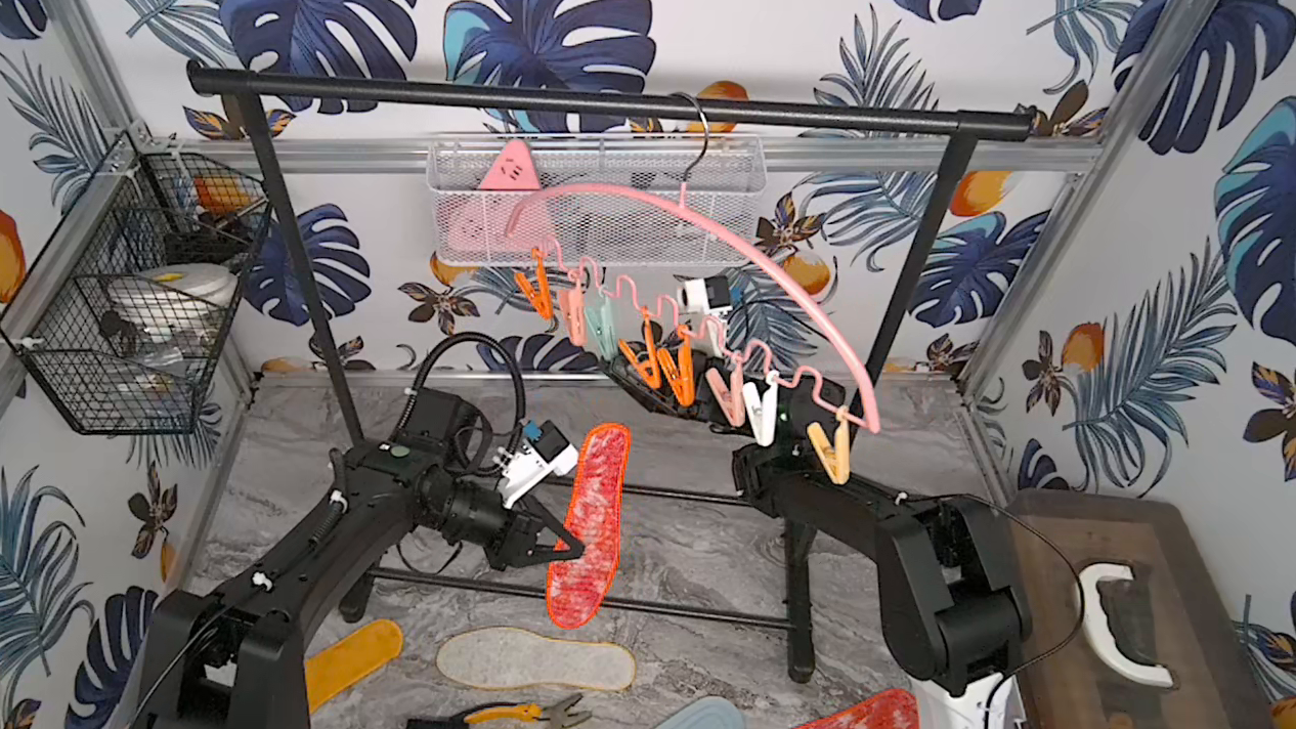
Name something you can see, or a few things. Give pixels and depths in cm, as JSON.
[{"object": "beige yellow-edged insole", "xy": [485, 658], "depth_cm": 93.0}, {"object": "yellow handled pliers", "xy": [561, 714], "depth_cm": 88.4}, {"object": "black wire basket", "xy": [117, 315], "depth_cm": 85.7}, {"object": "white bowl in basket", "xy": [179, 303], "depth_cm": 81.3}]
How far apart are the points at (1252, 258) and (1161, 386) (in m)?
0.162
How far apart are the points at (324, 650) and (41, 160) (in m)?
0.622
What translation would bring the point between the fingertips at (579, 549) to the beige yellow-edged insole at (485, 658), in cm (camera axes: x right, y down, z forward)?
-11.3, 14.7, 12.0
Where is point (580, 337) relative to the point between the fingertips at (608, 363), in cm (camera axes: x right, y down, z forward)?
-2.7, -3.0, 2.3
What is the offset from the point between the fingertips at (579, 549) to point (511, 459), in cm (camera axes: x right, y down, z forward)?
-6.8, -9.5, -5.9
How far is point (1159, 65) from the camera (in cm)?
85.2
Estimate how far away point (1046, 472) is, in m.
1.098
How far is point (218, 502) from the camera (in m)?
1.121
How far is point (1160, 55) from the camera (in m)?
0.847
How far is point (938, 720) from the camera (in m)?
0.611
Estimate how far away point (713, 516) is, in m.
1.075
